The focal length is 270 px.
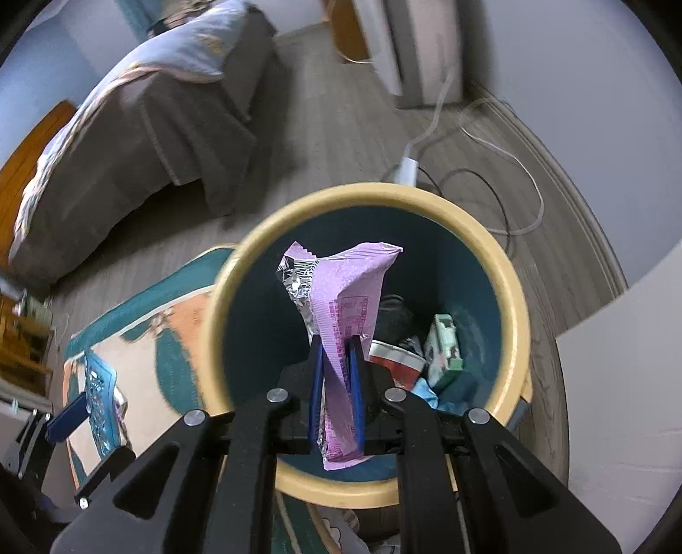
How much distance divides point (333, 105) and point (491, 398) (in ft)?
3.24

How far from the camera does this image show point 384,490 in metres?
0.12

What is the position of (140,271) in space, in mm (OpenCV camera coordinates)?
(-668, -20, 704)

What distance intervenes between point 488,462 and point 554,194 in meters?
0.63

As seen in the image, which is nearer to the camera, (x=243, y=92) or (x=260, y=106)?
(x=243, y=92)

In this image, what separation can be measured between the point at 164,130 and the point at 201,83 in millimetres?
173

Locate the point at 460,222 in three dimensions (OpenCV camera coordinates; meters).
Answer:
(0.094, -0.043, 0.193)

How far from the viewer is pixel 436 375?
293 millimetres

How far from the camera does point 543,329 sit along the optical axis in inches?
14.03

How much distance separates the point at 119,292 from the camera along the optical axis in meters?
0.70

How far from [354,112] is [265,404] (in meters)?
0.91

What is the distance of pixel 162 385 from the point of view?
0.745 ft

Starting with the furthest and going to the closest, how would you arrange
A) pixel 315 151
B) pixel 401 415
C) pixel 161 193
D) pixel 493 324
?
1. pixel 161 193
2. pixel 315 151
3. pixel 493 324
4. pixel 401 415

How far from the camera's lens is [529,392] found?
5.18 inches

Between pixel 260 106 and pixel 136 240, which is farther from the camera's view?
pixel 260 106

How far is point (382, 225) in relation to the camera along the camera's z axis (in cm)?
25.0

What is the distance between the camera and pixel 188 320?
250 mm

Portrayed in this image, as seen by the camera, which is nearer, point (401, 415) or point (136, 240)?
point (401, 415)

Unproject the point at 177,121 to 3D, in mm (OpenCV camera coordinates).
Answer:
(-377, -365, 456)

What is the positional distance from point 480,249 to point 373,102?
2.718 feet

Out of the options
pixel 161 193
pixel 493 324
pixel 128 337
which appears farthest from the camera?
pixel 161 193

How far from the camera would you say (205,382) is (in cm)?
18.5

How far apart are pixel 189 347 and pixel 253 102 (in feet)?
4.14
